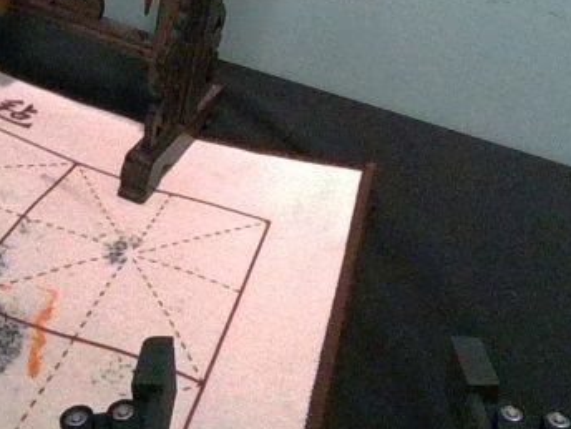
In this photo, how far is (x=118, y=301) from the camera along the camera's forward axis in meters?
0.262

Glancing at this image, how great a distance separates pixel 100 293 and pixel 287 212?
0.103 m

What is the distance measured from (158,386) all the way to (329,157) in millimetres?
244

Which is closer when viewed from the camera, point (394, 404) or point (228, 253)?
point (394, 404)

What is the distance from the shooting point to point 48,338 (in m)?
0.243

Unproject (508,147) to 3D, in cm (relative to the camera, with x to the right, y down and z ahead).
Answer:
(15.1, -4.6, 44.0)

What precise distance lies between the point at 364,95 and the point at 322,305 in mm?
200

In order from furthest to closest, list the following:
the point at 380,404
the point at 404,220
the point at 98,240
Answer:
the point at 404,220 → the point at 98,240 → the point at 380,404

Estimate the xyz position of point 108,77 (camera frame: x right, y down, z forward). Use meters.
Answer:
(-0.108, -0.083, 0.391)

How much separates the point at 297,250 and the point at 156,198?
0.073m

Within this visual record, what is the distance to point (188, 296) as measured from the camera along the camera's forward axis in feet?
0.892

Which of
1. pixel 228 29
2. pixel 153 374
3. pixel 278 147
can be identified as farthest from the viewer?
pixel 228 29

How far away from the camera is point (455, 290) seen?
31.5 cm

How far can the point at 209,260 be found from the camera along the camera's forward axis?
29.1cm

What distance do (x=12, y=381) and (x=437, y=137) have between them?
0.295m

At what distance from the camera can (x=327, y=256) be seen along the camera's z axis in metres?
0.306

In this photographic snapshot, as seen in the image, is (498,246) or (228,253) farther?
(498,246)

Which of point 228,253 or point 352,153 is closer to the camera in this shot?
point 228,253

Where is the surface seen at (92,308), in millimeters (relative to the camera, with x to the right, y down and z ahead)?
(-75, 36, 257)

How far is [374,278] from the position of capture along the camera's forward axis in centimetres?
30.8

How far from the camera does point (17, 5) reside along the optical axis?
12.67 inches

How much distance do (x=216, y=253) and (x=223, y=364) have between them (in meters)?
0.059

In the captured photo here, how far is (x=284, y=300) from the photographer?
283 mm
